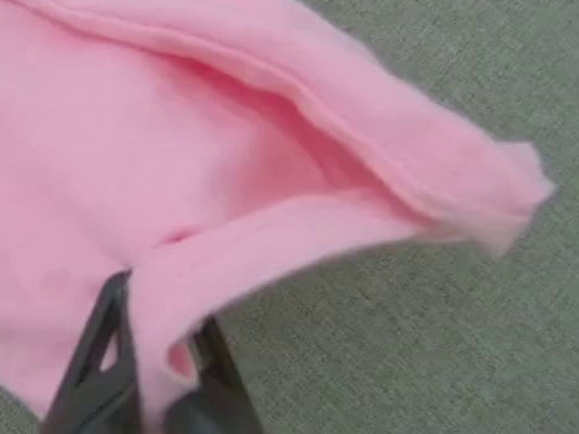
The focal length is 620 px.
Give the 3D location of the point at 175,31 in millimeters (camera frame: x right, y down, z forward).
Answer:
(-27, -44, 145)

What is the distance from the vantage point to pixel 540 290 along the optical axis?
0.230 metres

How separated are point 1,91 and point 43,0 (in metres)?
0.026

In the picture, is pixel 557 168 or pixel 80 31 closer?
pixel 80 31

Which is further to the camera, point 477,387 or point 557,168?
point 557,168

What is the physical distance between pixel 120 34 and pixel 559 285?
17.1 centimetres

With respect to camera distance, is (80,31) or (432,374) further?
(432,374)

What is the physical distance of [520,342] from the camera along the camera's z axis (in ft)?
0.728

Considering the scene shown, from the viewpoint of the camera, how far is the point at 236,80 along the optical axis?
152mm

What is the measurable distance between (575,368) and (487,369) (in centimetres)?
3.2

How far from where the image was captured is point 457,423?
208 millimetres

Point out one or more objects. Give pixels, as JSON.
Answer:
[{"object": "hem", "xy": [156, 352]}]

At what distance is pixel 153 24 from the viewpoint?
0.145 meters

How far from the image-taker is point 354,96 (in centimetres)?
13.6

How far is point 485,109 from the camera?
9.63 inches

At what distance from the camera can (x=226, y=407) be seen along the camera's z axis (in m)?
0.075

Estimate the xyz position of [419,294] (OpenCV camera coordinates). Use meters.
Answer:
(0.041, 0.025, 0.214)

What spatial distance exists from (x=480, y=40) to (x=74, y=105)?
171mm
